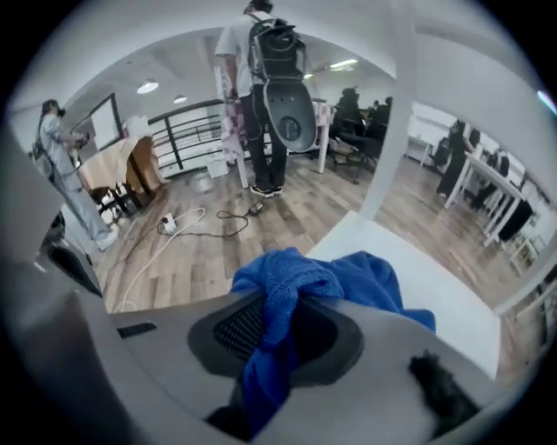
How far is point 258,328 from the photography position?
0.294 feet

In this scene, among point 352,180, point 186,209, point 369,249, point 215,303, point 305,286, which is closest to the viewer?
point 215,303

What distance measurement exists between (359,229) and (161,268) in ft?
3.11

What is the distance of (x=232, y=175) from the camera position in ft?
4.99

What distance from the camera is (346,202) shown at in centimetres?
101.2

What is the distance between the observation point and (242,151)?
3.178ft

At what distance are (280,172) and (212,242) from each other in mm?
711

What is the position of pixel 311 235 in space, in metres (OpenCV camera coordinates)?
(0.182, 0.065, 0.761)

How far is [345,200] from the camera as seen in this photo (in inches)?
40.99

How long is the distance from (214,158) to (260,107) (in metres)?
1.15

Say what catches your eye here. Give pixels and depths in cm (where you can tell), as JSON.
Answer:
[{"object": "cloth", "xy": [287, 288], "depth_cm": 9.0}, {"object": "backpack", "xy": [265, 79]}, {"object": "seat", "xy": [439, 291]}]

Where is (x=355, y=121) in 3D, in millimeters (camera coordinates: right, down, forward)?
(1099, -1508, 1470)

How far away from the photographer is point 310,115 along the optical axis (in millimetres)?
666

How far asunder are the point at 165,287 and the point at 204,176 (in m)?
1.52

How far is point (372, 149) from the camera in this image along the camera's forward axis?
3.635 feet

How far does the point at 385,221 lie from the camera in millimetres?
847

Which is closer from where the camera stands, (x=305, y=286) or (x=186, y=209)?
(x=305, y=286)

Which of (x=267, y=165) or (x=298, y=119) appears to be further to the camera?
(x=267, y=165)
